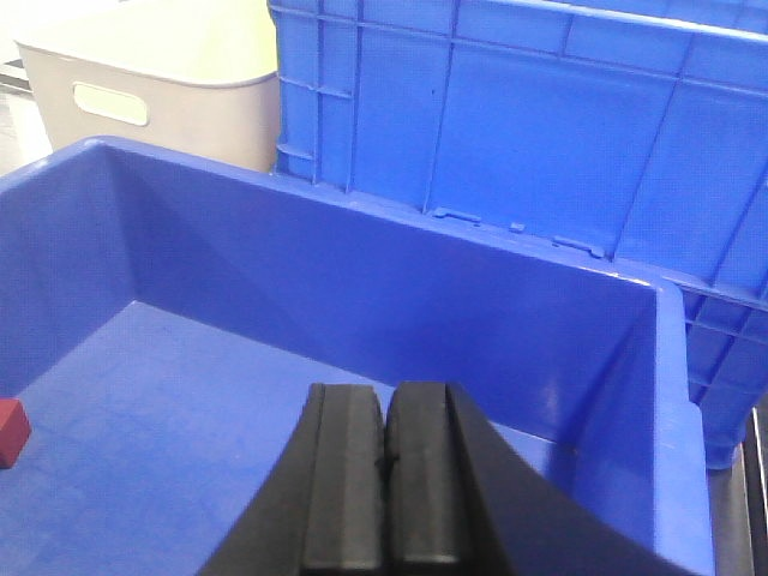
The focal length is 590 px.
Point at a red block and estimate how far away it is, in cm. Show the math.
Position in the image: (15, 425)
Opposite edges: (15, 400), (15, 462)
Size in the image = 462 - 400 = 62 px
Actual size: about 4.6 cm
Distance = focal length * actual size / size in the image = 590 * 4.6 / 62 = 43.8 cm
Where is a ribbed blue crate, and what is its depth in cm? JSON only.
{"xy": [601, 132], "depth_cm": 37.9}
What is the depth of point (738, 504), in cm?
45.5
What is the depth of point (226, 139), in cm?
49.3
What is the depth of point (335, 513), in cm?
7.7
